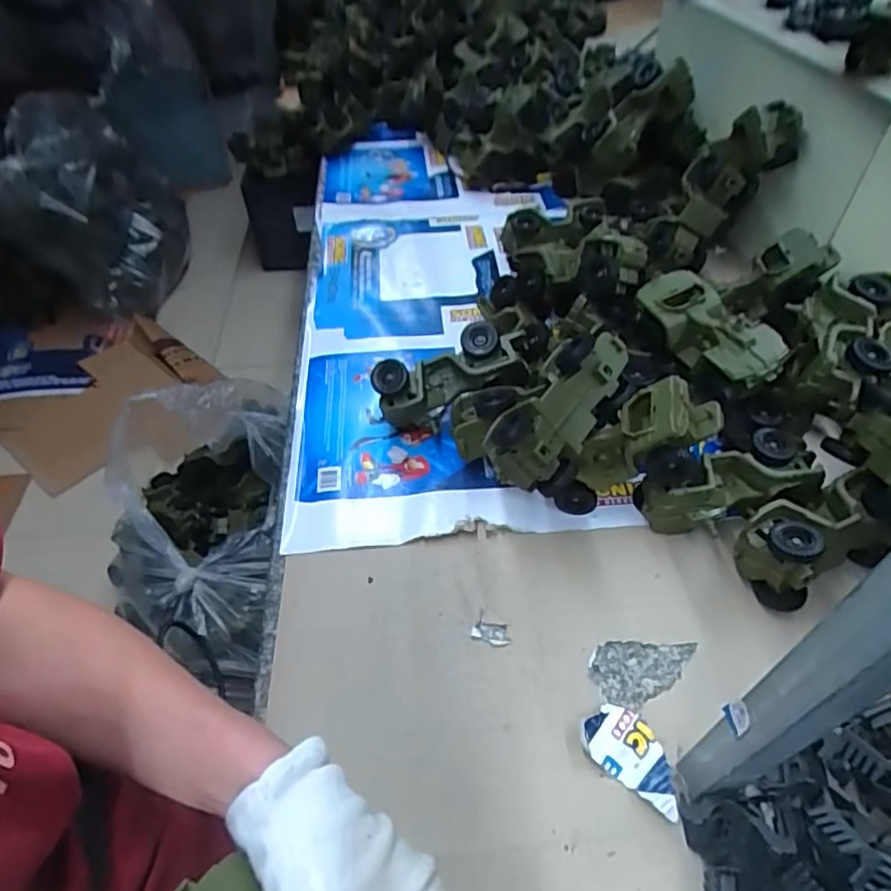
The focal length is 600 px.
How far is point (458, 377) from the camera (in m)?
0.68
